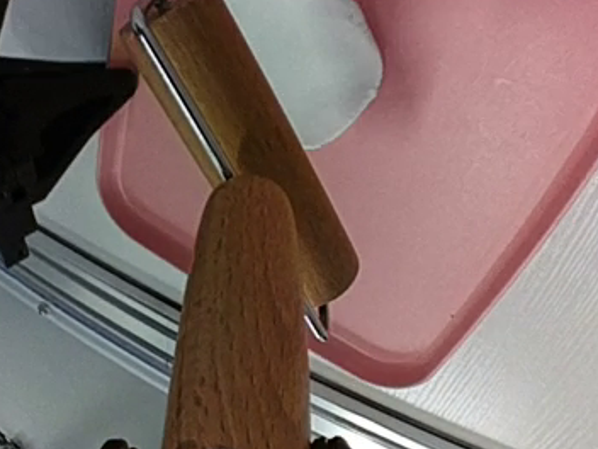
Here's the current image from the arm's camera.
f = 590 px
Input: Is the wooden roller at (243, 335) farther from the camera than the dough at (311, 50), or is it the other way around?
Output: the dough
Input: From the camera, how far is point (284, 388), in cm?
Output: approximately 9.8 cm
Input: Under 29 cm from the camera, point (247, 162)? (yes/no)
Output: yes
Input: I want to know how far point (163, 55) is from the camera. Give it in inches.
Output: approximately 6.1 in
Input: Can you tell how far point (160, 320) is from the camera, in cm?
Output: approximately 38.9 cm
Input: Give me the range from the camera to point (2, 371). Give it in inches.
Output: approximately 24.0 in
